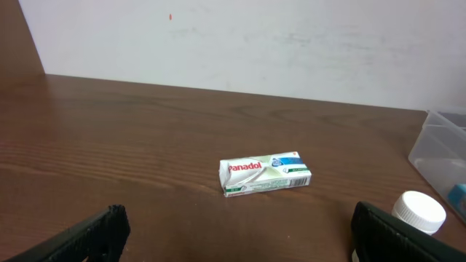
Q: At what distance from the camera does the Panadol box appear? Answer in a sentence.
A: It's about 0.316 m away.
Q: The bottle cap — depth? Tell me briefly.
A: Depth: 0.173 m.
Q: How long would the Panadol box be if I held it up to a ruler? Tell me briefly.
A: Roughly 0.125 m at its longest.
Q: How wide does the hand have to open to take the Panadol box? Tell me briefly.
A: Probably around 0.050 m.
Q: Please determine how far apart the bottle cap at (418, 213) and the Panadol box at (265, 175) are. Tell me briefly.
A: Approximately 0.172 m.
